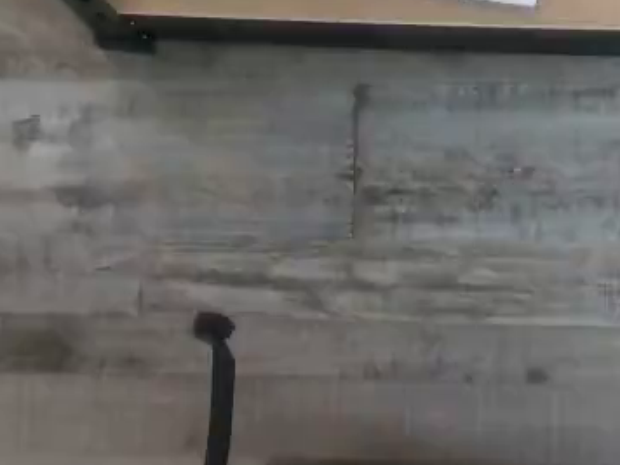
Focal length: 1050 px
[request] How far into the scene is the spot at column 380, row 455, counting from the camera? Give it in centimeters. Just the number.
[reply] 85.4
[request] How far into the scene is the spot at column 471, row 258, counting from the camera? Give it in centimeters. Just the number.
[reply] 86.2
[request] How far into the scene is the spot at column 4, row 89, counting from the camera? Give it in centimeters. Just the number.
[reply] 92.6
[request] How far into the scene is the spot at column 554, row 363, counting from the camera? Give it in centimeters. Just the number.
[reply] 84.5
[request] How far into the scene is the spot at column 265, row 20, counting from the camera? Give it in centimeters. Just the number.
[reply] 83.0
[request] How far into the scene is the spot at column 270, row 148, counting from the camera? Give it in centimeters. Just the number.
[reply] 89.3
